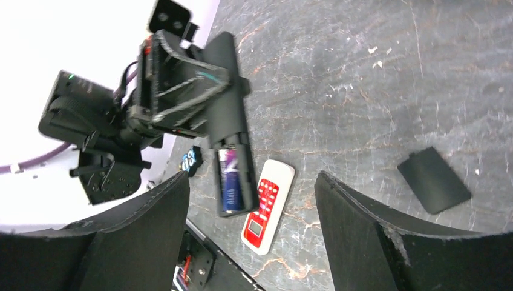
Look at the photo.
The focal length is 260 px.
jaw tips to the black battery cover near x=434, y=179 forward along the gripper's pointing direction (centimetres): 4.9
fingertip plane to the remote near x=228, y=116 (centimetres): 6.0
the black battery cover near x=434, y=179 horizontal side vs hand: right
